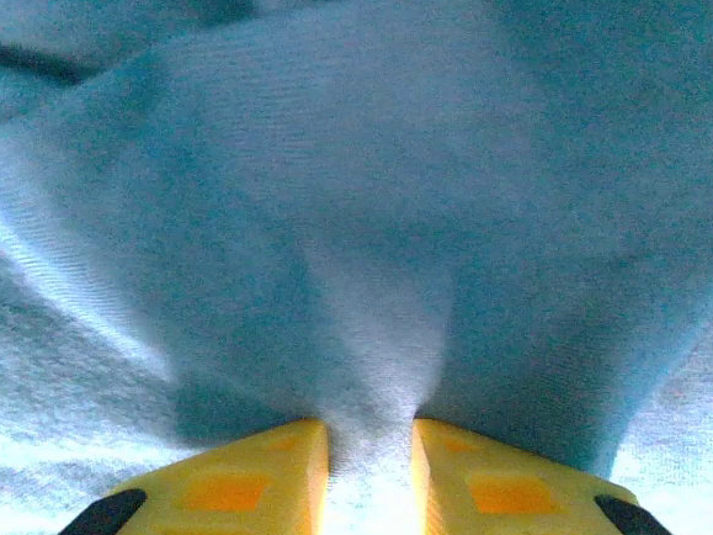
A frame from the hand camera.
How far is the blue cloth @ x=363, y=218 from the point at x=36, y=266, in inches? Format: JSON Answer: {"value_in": 1.9}
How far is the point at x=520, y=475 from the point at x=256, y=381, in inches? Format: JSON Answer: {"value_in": 1.8}
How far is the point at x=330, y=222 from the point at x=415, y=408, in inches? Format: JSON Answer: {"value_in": 1.5}
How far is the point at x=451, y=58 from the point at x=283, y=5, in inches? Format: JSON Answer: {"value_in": 0.9}
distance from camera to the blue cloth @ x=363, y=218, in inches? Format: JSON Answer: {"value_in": 2.8}
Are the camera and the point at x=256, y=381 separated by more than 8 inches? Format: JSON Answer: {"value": false}
